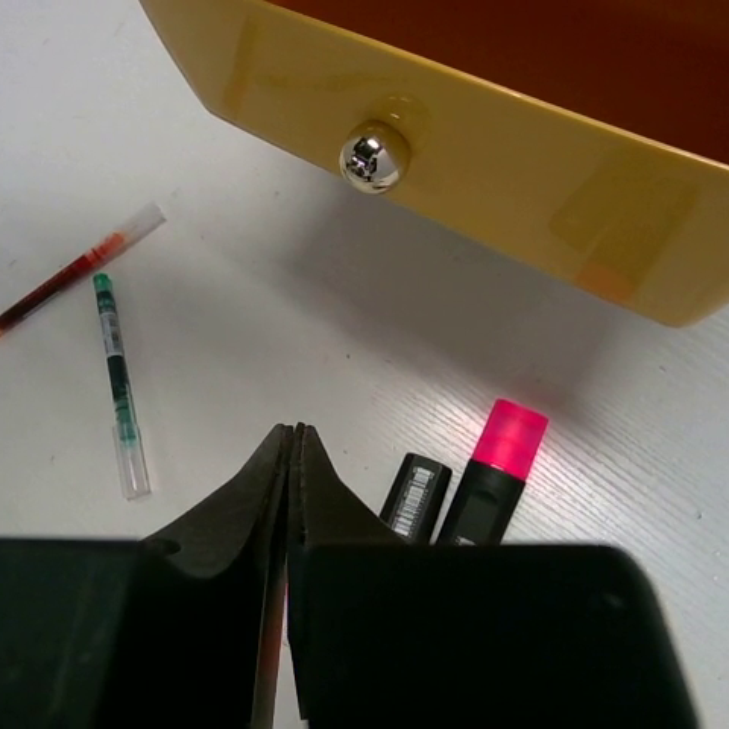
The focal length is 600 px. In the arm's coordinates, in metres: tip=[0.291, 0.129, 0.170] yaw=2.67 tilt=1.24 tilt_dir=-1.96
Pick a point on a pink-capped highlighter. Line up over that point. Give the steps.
Pink-capped highlighter: at (489, 479)
Spot straight below the gripper: (382, 510)
Offset right in the image ≈ 0.052 m
Offset up in the image ≈ 0.011 m
Image right, in the arm's axes = (cos(yaw), sin(yaw)) = (cos(2.67), sin(2.67)) = (-0.891, 0.454)
Image up, in the arm's axes = (-sin(yaw), cos(yaw)) = (-0.454, -0.891)
Move = offset right × image right + offset up × image up = 0.052 × (-0.891, 0.454) + 0.011 × (-0.454, -0.891) = (-0.051, 0.014) m
Target = tip + move = (0.291, 0.129) + (-0.051, 0.014) = (0.240, 0.143) m
Length of the move = √((-0.051)² + 0.014²) = 0.053 m
Lined up before moving (within 0.02 m)? 0.053 ≥ 0.02, so no
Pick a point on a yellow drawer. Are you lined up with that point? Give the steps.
Yellow drawer: at (547, 183)
Spot straight below the gripper: (382, 510)
Offset right in the image ≈ 0.071 m
Offset up in the image ≈ 0.073 m
Image right, in the arm's axes = (cos(yaw), sin(yaw)) = (cos(2.67), sin(2.67)) = (-0.891, 0.454)
Image up, in the arm's axes = (-sin(yaw), cos(yaw)) = (-0.454, -0.891)
Move = offset right × image right + offset up × image up = 0.071 × (-0.891, 0.454) + 0.073 × (-0.454, -0.891) = (-0.096, -0.033) m
Target = tip + move = (0.291, 0.129) + (-0.096, -0.033) = (0.195, 0.096) m
Length of the move = √((-0.096)² + (-0.033)²) = 0.102 m
Lined up (within 0.02 m)? 0.102 ≥ 0.02, so no
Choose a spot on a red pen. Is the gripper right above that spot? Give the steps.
Red pen: at (69, 274)
Spot straight below the gripper: (382, 510)
Offset right in the image ≈ -0.195 m
Offset up in the image ≈ 0.151 m
Image right, in the arm's axes = (cos(yaw), sin(yaw)) = (cos(2.67), sin(2.67)) = (-0.891, 0.454)
Image up, in the arm's axes = (-sin(yaw), cos(yaw)) = (-0.454, -0.891)
Move = offset right × image right + offset up × image up = -0.195 × (-0.891, 0.454) + 0.151 × (-0.454, -0.891) = (0.105, -0.223) m
Target = tip + move = (0.291, 0.129) + (0.105, -0.223) = (0.396, -0.094) m
Length of the move = √(0.105² + (-0.223)²) = 0.246 m
Lined up (within 0.02 m)? 0.246 ≥ 0.02, so no
